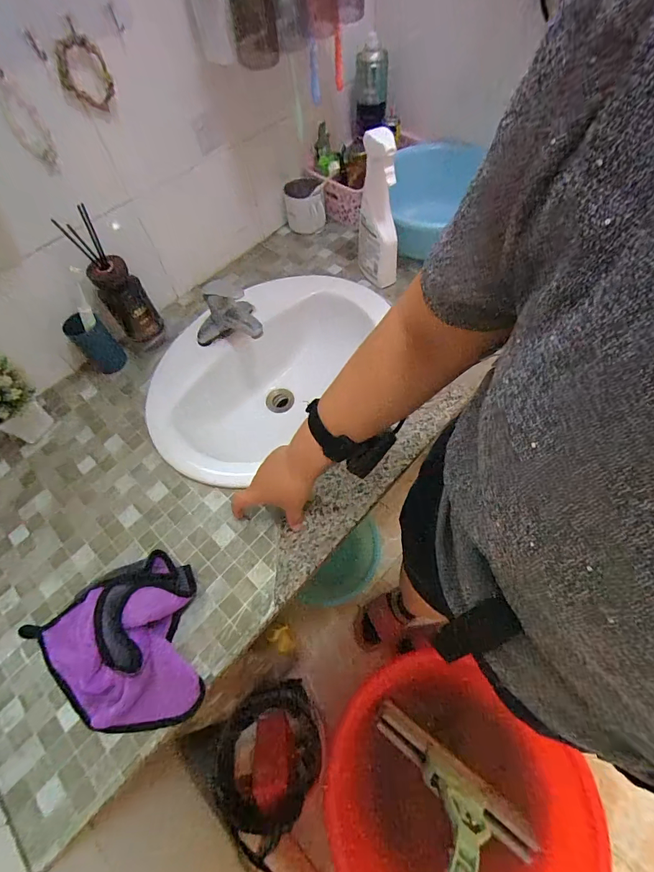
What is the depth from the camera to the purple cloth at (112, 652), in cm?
48.6
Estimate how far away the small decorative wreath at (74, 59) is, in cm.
52.6
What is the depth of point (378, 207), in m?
0.673
